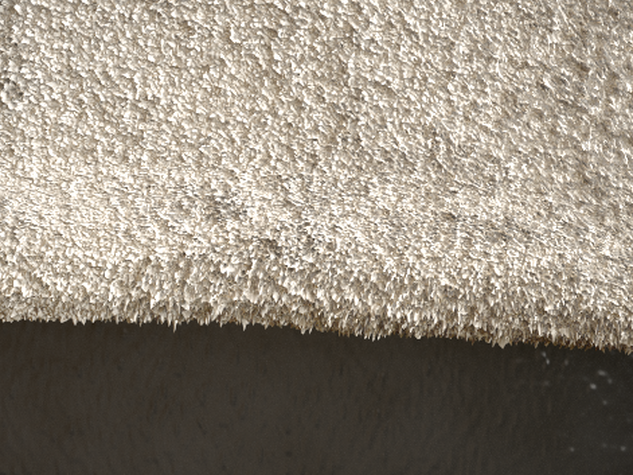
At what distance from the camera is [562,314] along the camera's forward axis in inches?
12.3

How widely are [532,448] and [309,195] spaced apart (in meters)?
0.11

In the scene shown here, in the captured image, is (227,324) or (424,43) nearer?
(424,43)

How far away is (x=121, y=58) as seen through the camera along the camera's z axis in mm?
299

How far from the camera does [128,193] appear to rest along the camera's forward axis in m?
0.30

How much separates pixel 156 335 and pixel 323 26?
0.35 ft

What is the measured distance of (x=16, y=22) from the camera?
295mm

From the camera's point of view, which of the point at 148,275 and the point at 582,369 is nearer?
the point at 148,275

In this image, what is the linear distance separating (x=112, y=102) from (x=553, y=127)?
0.11m

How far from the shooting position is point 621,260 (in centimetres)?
31

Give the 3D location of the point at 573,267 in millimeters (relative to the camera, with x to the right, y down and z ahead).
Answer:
(66, 8, 306)

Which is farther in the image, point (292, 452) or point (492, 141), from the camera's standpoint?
point (292, 452)

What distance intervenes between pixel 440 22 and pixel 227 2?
0.05 meters

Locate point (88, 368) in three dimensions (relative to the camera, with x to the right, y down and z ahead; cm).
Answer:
(-7, 4, 35)

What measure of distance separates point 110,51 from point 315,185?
6 cm

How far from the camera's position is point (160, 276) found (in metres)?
0.31

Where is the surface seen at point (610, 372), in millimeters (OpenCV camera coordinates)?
(86, 39, 348)

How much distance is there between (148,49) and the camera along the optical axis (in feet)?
0.98

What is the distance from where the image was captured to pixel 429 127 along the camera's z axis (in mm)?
301

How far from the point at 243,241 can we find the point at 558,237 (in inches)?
3.2

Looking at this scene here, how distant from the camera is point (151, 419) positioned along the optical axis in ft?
1.15
